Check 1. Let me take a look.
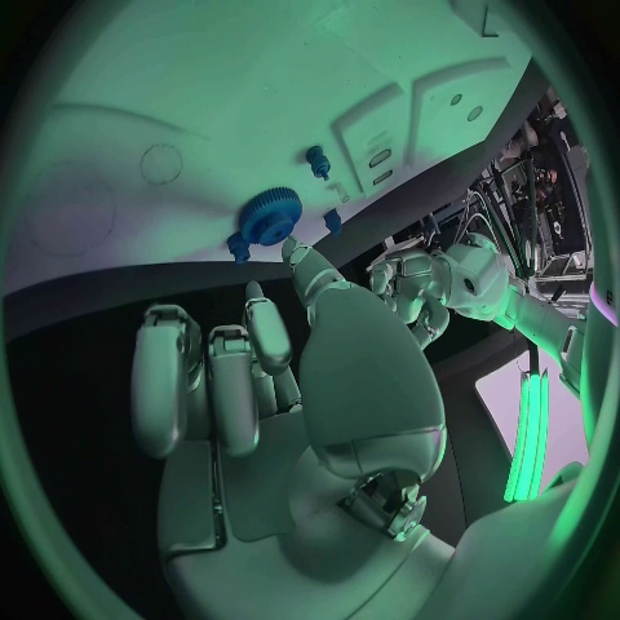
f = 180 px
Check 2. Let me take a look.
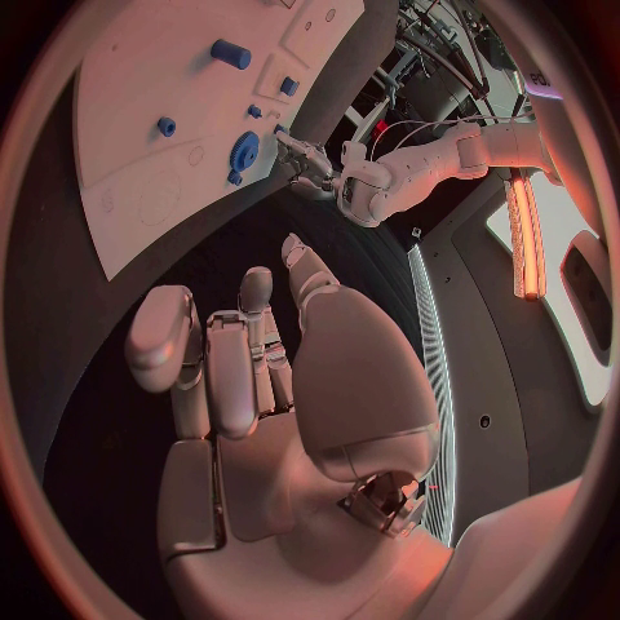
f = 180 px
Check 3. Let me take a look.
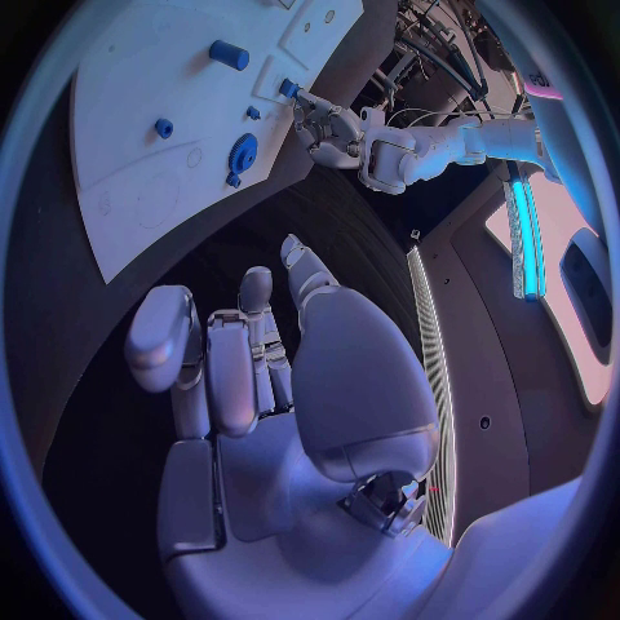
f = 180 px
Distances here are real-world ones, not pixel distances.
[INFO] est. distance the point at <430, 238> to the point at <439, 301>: 1204 mm
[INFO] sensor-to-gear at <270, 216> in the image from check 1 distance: 135 mm
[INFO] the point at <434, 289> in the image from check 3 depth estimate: 1780 mm
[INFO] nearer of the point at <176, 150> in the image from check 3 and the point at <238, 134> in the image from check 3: The point at <176, 150> in the image from check 3
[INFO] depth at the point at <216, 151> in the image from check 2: 186 mm
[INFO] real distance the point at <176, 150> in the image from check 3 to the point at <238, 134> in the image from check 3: 108 mm
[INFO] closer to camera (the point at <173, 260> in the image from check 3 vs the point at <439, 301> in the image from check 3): The point at <173, 260> in the image from check 3
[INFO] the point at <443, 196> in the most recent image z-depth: 2091 mm
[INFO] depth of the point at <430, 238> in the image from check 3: 2312 mm
